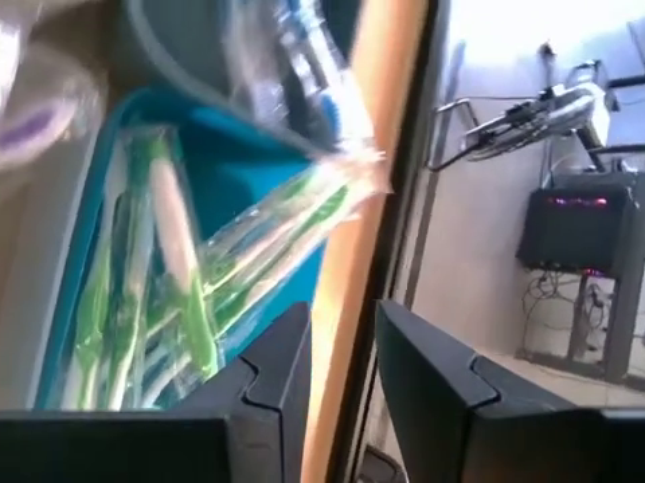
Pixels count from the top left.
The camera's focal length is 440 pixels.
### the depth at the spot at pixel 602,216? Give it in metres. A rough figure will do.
Maybe 2.41 metres.

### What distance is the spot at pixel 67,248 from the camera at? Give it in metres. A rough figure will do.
0.16 metres.

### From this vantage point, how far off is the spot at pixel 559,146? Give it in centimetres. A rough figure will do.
Somewhere near 288 centimetres.

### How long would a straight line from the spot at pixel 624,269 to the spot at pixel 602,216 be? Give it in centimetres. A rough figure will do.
~30 centimetres

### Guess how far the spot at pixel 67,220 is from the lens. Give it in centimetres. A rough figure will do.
Looks like 16 centimetres.

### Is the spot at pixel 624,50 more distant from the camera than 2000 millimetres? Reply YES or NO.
YES.

